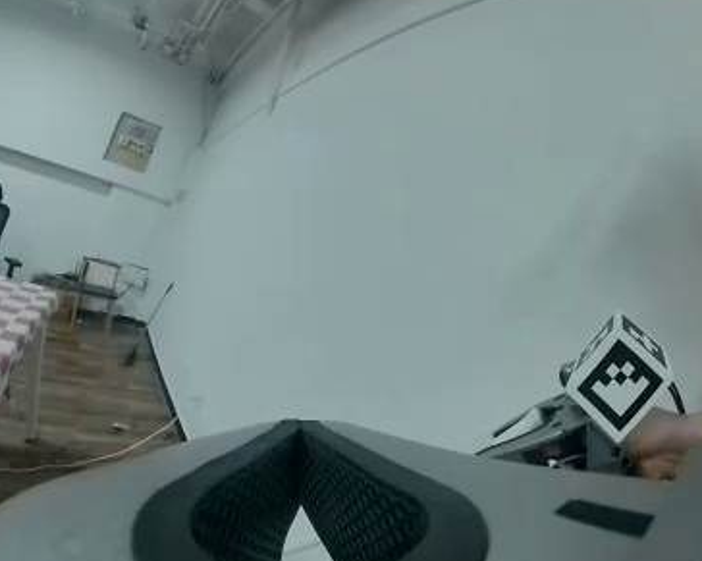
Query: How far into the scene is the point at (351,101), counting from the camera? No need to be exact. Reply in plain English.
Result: The point at (351,101) sits about 4 feet away.
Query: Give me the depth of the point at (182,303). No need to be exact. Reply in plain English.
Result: That's 6 feet.
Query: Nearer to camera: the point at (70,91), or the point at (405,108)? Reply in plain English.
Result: Looks like the point at (405,108).
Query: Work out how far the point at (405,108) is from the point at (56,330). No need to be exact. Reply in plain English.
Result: It's about 10 feet.
